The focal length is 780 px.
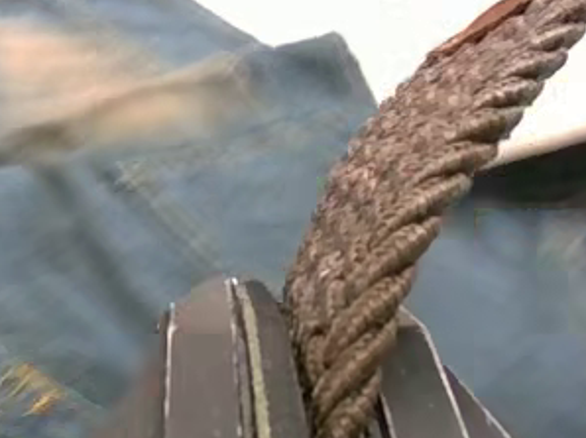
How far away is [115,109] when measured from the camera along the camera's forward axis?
35.5 cm

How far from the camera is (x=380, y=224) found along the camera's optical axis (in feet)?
0.231

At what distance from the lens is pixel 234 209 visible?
1.003ft

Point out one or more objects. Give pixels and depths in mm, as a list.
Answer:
- belt [419, 165]: 73 mm

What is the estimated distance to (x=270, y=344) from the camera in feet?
0.234

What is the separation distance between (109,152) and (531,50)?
0.260 m

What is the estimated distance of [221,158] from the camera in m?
0.335

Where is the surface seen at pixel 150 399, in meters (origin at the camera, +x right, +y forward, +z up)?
(-0.013, 0.066, -0.016)

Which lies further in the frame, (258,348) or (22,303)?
(22,303)

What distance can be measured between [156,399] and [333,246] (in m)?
0.023

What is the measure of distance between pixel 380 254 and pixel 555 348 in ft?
0.746

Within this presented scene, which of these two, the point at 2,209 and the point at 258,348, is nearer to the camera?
the point at 258,348

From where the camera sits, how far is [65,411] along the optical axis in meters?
0.198

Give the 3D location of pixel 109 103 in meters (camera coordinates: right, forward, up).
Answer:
(-0.086, 0.360, 0.054)

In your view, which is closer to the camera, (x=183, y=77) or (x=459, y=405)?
(x=459, y=405)

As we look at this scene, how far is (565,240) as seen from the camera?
0.337m

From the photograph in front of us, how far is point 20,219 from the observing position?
268 millimetres

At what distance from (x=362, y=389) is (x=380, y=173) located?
2.3cm
